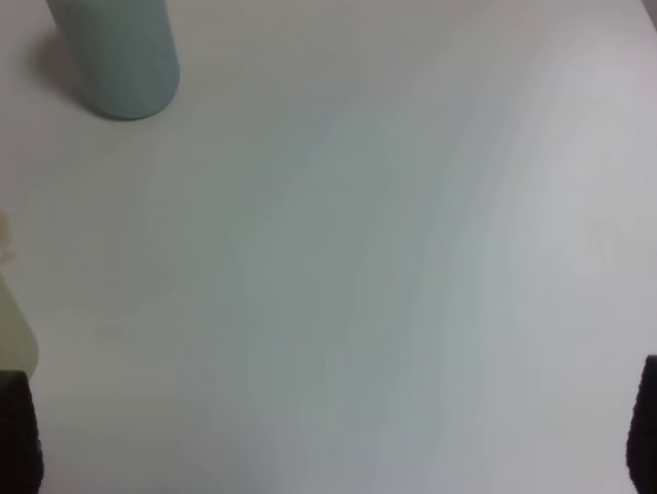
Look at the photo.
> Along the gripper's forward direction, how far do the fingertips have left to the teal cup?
Around 32.5 cm.
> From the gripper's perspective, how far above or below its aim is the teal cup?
Up 3.2 cm.
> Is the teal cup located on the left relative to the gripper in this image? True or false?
True.
